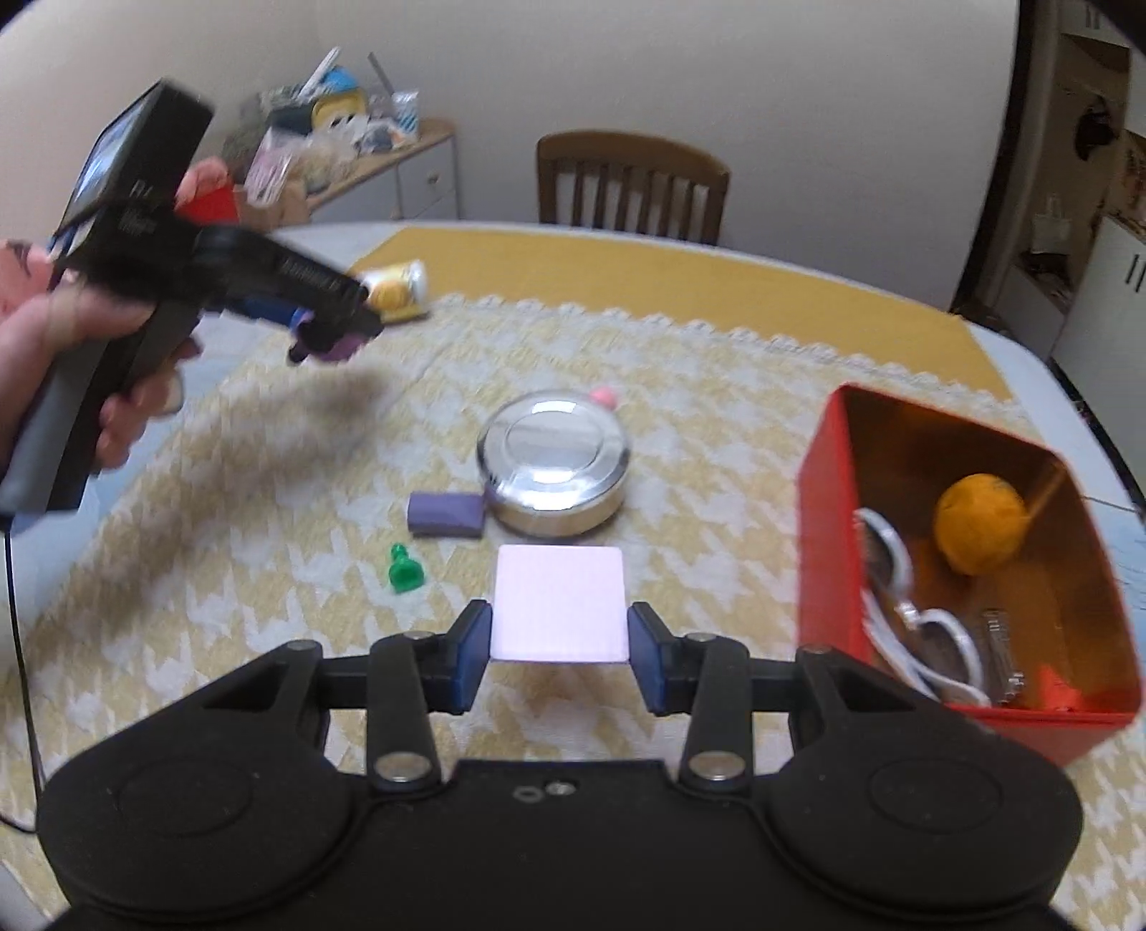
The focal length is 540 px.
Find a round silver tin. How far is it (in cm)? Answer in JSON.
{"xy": [554, 465], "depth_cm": 25.1}
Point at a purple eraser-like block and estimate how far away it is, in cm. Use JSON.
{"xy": [447, 513], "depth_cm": 25.7}
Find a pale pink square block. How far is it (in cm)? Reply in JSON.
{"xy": [561, 602], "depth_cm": 14.6}
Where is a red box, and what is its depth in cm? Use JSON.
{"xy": [831, 516], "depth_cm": 21.2}
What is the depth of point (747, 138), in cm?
93.5
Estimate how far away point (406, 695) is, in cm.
7.4
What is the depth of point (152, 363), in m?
0.18
